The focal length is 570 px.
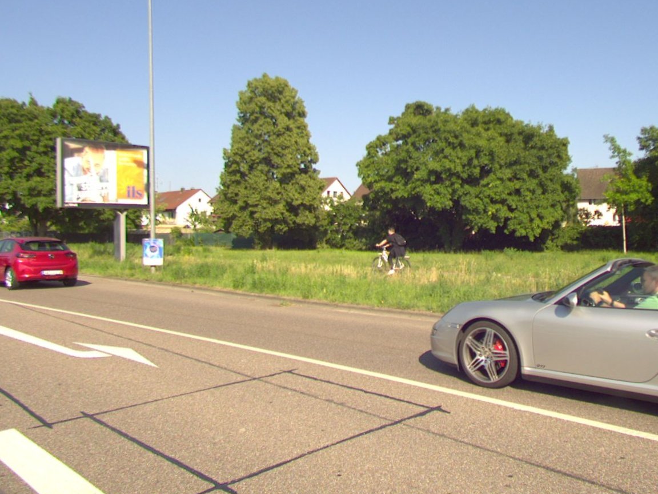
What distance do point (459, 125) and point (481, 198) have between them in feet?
15.4

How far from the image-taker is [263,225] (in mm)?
47775

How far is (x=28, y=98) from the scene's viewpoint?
65.1 metres

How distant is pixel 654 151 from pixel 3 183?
54204 millimetres

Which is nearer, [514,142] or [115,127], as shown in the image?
[514,142]

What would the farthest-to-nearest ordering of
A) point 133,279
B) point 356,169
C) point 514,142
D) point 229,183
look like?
point 229,183, point 356,169, point 514,142, point 133,279

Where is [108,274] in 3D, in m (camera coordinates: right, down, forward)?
(-7.69, 0.92, 21.20)

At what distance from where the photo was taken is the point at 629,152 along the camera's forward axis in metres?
31.8

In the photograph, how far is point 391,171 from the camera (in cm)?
3873

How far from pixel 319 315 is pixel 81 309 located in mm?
5062

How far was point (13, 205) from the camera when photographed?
59533mm

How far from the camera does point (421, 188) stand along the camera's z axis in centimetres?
3525

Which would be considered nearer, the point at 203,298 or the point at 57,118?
the point at 203,298

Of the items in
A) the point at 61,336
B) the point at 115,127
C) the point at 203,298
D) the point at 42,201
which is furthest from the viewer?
the point at 115,127

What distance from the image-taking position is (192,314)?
38.0ft

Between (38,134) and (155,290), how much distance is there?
153 ft

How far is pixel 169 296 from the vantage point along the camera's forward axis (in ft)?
50.7

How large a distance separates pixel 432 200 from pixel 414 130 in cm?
522

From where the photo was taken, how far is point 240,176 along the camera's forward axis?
174 feet

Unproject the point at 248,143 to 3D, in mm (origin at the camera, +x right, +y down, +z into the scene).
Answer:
(-6707, -8503, 48907)

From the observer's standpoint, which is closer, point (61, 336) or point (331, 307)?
point (61, 336)

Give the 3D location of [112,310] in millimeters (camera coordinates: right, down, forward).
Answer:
(-4363, 1247, 12254)

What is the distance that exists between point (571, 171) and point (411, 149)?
11.1 m
